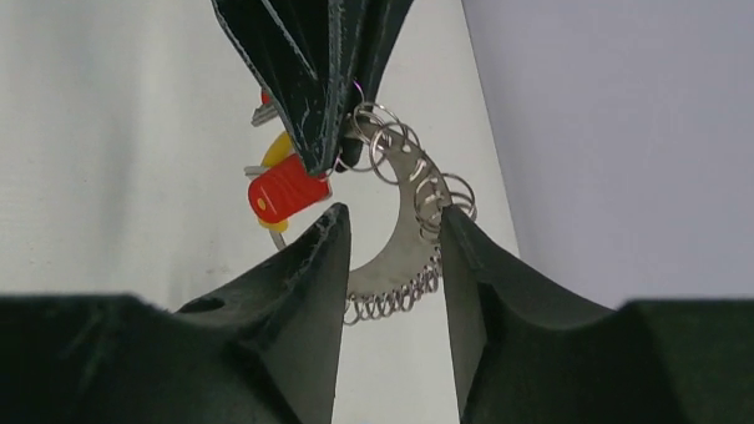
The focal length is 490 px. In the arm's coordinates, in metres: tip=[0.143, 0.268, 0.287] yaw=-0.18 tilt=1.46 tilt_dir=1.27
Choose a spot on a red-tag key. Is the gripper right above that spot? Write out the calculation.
Red-tag key: at (283, 190)
Spot straight below the gripper: (97, 329)
Gap right in the image ≈ -0.002 m
Gap up in the image ≈ 0.029 m
Image right, in the arm's axes = (cos(yaw), sin(yaw)) = (cos(-0.18), sin(-0.18)) = (0.984, -0.179)
Image up, in the arm's axes = (-sin(yaw), cos(yaw)) = (0.179, 0.984)
Move = gap right · image right + gap up · image up = -0.002 · (0.984, -0.179) + 0.029 · (0.179, 0.984) = (0.003, 0.029) m
New position = tip + move = (0.143, 0.268) + (0.003, 0.029) = (0.146, 0.297) m
Distance to move = √(0.003² + 0.029²) = 0.029 m
Lined up (within 0.02 m)? 0.029 ≥ 0.02, so no
